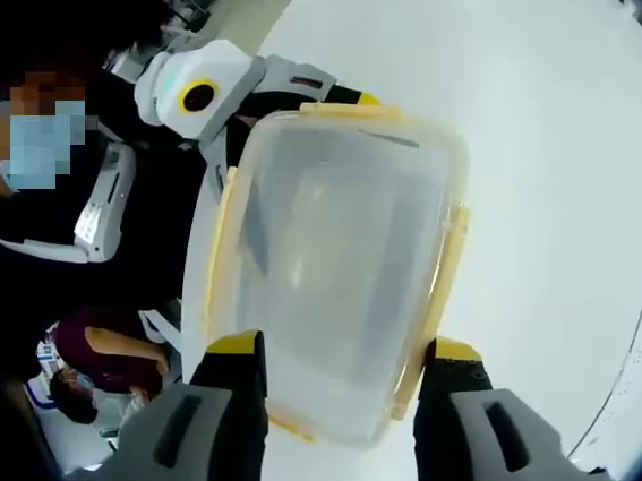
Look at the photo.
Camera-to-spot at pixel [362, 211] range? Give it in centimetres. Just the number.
19.7
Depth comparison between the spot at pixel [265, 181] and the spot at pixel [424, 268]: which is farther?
spot at pixel [265, 181]
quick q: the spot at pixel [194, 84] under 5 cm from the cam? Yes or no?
No
